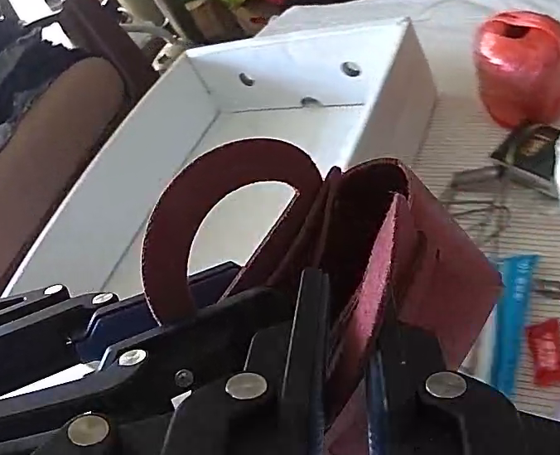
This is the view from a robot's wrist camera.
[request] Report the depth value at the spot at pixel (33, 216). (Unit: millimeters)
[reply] 1024 millimeters.
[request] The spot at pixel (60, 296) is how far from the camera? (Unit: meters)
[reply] Roughly 0.165 meters from the viewpoint.
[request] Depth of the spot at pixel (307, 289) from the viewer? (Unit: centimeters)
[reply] Looks like 11.2 centimeters.
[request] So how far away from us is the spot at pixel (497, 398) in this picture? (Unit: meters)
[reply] It's roughly 0.077 meters from the lens.
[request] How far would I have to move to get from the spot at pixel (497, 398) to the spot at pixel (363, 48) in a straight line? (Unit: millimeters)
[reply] Straight line: 462 millimeters.
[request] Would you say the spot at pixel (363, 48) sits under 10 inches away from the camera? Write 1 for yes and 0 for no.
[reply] 0
